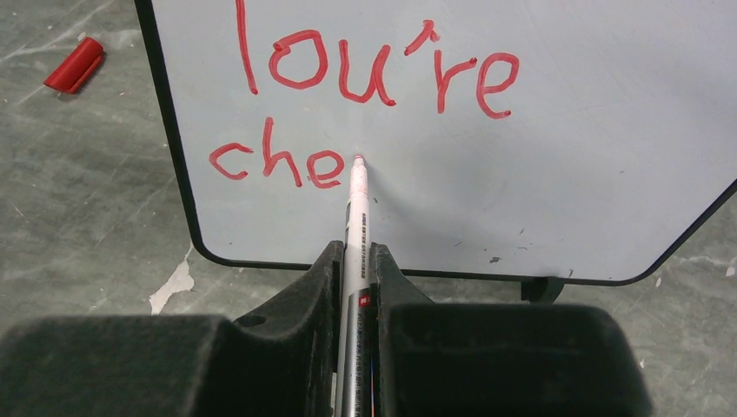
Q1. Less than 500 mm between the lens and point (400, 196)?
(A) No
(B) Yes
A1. B

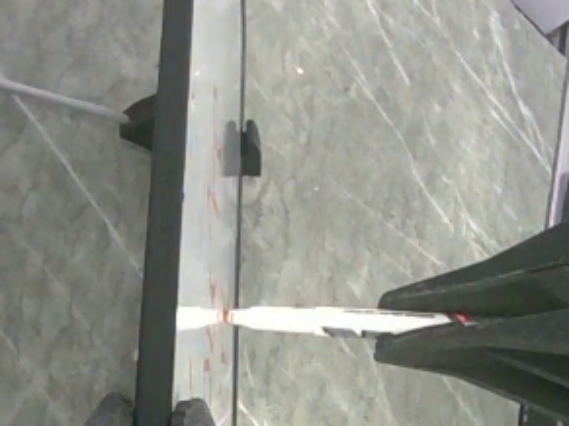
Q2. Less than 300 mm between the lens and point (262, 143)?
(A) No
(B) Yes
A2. A

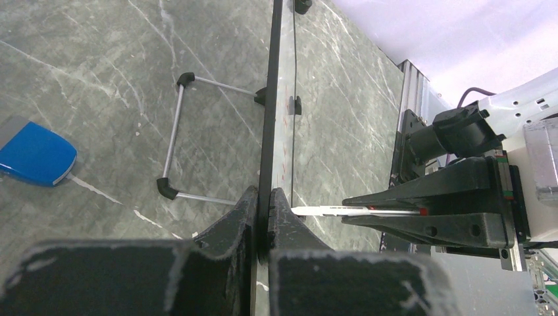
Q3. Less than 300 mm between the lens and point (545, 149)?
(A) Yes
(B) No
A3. A

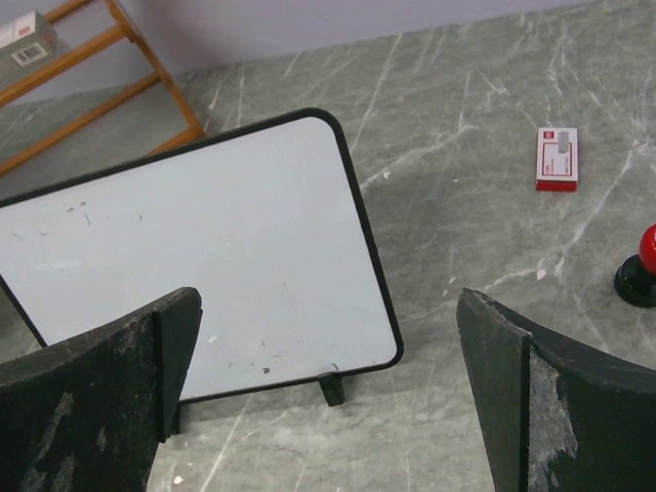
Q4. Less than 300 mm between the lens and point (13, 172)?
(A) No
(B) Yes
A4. A

